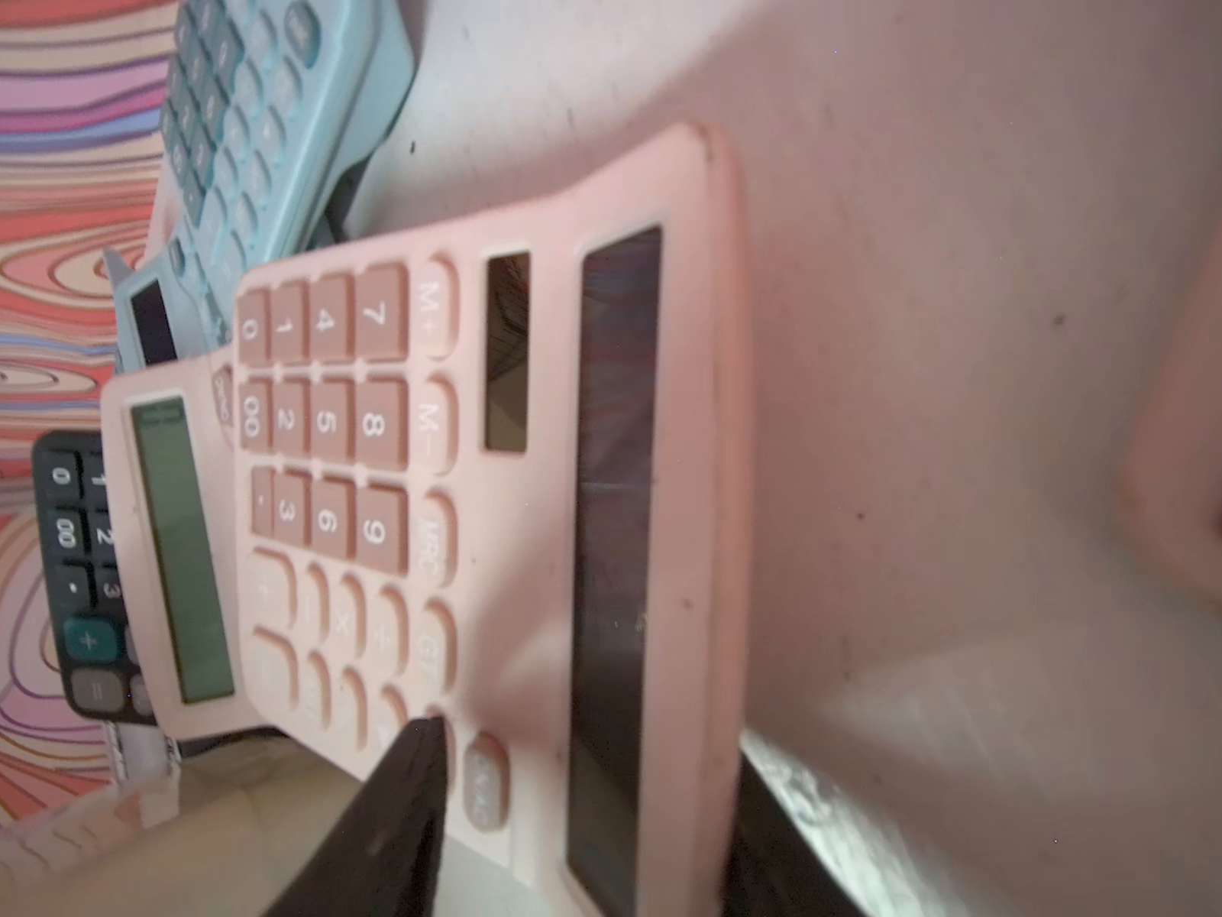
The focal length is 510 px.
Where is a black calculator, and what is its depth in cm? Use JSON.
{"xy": [106, 692], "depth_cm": 21.9}
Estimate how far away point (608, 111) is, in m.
0.105
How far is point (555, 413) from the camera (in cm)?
7.9
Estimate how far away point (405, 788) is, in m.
0.078
